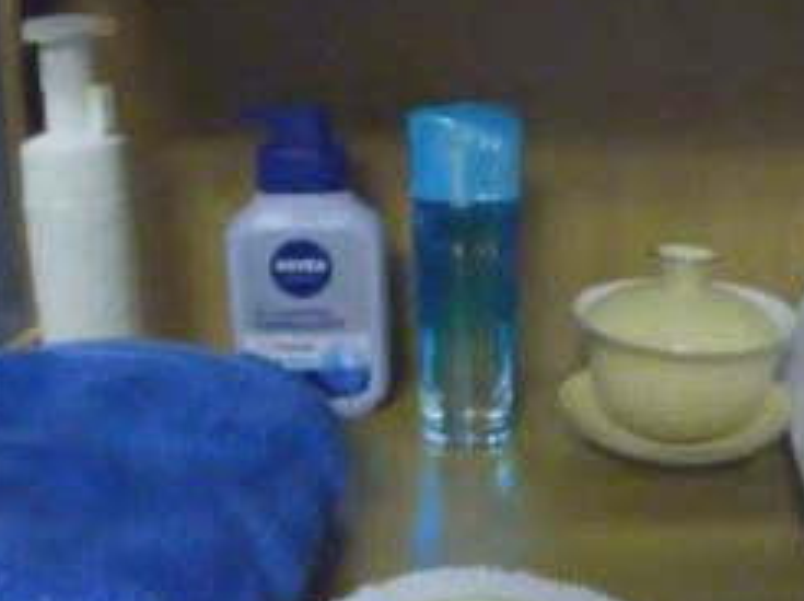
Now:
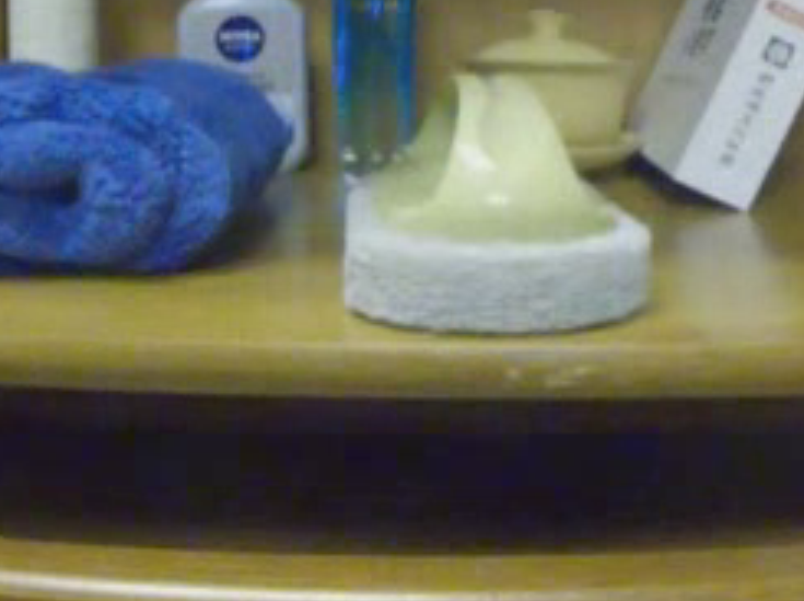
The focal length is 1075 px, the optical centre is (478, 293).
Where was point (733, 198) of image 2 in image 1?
out of view
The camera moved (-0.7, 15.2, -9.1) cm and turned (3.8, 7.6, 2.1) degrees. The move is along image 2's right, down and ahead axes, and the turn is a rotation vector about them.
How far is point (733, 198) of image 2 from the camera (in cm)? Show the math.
Same point in image 1: out of view, so can't triangulate
Estimated depth ≈ 40.1 cm
